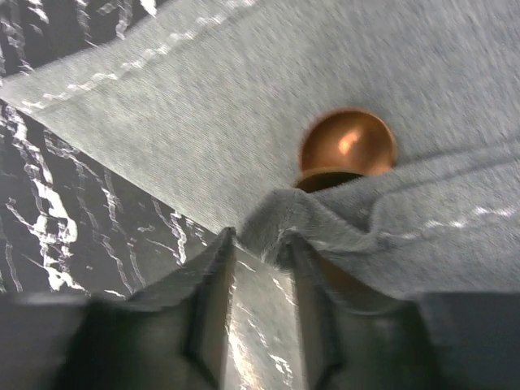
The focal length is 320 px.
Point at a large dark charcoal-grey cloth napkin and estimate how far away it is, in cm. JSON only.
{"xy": [231, 77], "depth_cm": 19.8}
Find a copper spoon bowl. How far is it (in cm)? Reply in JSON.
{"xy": [349, 140], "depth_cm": 15.9}
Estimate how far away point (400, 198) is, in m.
0.155
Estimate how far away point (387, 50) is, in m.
0.164
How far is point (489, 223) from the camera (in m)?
0.149
